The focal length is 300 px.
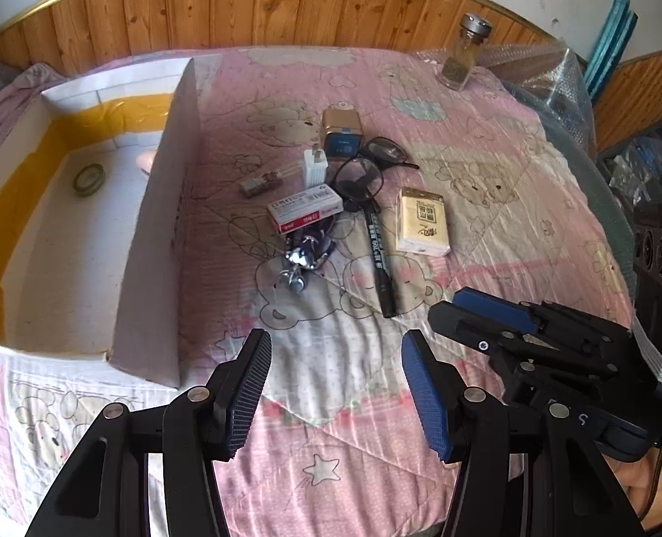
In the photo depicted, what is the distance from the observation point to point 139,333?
5.80 inches

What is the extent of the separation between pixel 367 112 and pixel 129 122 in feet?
1.14

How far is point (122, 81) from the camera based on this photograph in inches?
9.11

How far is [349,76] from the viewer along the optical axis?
481 millimetres

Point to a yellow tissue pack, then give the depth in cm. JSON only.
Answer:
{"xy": [424, 222], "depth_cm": 30.8}

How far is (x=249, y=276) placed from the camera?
273 mm

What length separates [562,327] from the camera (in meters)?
0.14

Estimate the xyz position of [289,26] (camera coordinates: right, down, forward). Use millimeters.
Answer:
(-89, -507, 482)

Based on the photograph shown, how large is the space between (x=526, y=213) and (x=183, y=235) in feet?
1.53

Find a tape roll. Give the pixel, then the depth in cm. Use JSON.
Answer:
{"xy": [89, 179], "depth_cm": 27.8}

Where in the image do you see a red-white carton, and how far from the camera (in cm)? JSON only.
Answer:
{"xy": [306, 210], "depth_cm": 28.5}

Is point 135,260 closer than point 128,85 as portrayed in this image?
Yes

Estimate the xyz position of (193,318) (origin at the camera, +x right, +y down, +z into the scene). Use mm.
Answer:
(-121, 45, 246)

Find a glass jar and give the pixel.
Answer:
(465,53)

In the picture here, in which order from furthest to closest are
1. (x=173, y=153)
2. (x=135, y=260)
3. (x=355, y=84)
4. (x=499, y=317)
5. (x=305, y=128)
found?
1. (x=355, y=84)
2. (x=305, y=128)
3. (x=173, y=153)
4. (x=499, y=317)
5. (x=135, y=260)

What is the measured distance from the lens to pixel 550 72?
0.59 m

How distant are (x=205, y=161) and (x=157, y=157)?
0.564 ft

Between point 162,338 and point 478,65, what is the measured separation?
2.969 ft

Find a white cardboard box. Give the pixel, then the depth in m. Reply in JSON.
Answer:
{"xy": [152, 246], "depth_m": 0.172}

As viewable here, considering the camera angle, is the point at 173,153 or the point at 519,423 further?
the point at 173,153

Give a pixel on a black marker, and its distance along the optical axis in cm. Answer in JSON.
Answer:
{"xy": [380, 261], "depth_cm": 29.4}

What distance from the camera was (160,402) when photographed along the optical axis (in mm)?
206

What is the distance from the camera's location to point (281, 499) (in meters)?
0.19
